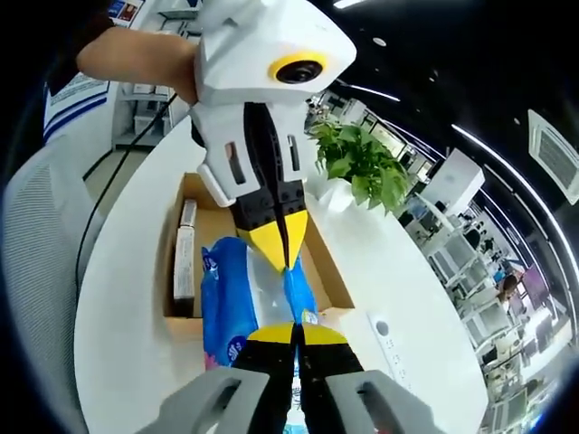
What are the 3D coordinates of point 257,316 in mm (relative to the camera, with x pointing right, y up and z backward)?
(-28, -57, -122)

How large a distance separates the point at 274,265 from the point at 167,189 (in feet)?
1.359

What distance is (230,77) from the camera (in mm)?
61

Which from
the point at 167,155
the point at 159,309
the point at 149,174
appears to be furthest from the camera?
the point at 167,155

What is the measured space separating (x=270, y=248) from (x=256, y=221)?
0.071 feet

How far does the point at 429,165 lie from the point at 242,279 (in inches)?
256.44

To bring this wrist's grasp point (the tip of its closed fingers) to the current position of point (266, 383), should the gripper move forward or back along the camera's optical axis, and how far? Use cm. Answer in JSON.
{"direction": "back", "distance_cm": 7.9}

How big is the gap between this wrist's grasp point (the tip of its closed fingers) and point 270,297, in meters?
0.032

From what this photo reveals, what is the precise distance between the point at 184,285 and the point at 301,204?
179mm

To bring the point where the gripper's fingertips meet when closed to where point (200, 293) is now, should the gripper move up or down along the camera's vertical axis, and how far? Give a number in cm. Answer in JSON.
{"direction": "down", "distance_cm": 3.9}

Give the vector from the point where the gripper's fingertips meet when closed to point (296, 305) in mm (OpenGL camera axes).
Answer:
(-12, 4, -5)

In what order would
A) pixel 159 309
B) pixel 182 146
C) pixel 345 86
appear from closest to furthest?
pixel 159 309 < pixel 182 146 < pixel 345 86

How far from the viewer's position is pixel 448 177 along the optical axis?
396.0cm

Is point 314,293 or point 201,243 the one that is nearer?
point 201,243

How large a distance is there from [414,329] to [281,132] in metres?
0.563

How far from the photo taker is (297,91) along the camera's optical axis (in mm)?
88

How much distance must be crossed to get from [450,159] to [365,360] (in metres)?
6.031

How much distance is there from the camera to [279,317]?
0.416 feet

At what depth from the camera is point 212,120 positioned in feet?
0.279

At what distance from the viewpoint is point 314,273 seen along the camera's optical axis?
39.3 cm

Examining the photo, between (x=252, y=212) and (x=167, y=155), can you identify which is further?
(x=167, y=155)

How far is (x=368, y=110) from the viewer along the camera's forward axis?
4982mm

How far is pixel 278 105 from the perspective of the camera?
0.107m

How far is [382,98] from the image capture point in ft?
13.638

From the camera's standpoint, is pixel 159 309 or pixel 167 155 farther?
pixel 167 155

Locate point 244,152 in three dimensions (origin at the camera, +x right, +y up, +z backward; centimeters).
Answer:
(-3.2, 4.9, -10.3)

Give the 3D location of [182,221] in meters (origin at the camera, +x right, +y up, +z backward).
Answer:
(-0.214, 0.024, -0.308)
